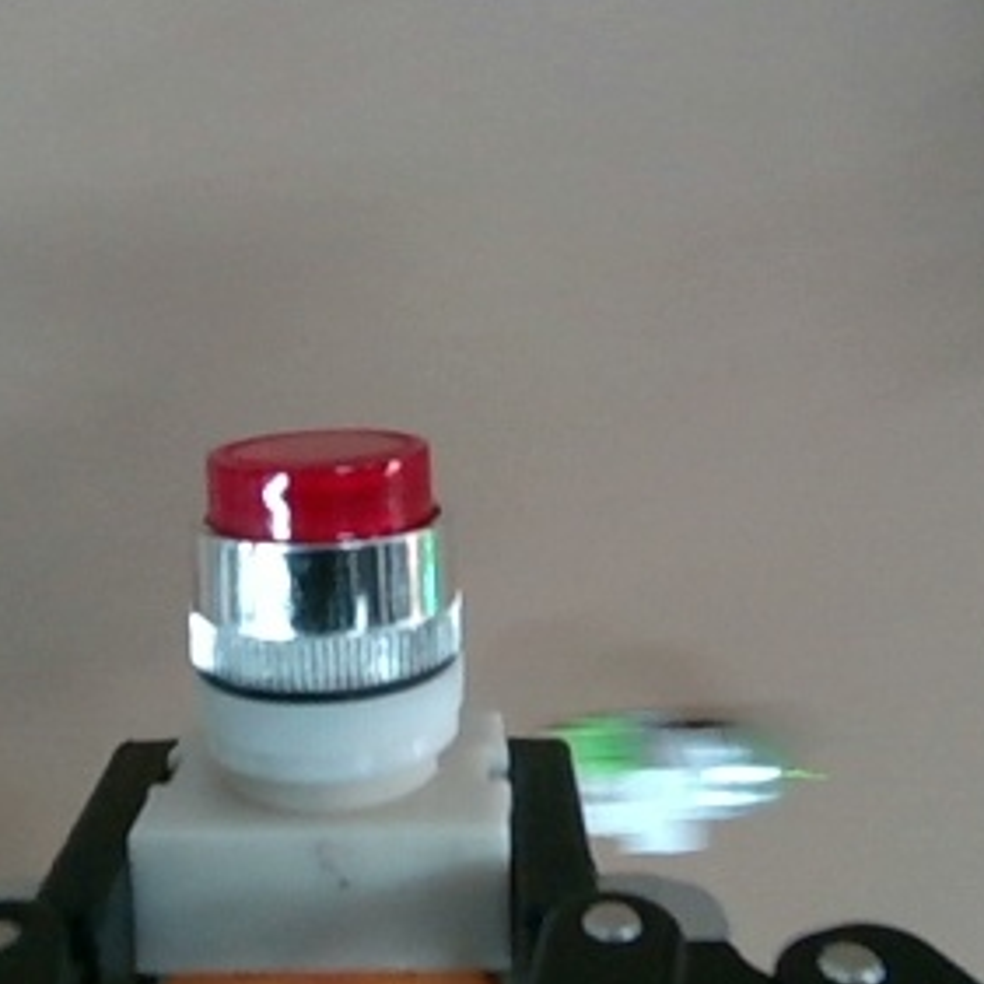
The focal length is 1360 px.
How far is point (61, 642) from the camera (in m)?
0.438
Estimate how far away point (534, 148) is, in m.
0.404
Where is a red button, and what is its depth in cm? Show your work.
Pixel: (334, 481)
Opposite edges: (208, 484), (428, 484)
Size in pixels = 428 - 208 = 220 px
Physical size ≈ 2.3 cm
Distance = focal length × physical size / size in pixels = 1360 × 2.3 / 220 = 14.2 cm
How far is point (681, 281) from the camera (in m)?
0.416
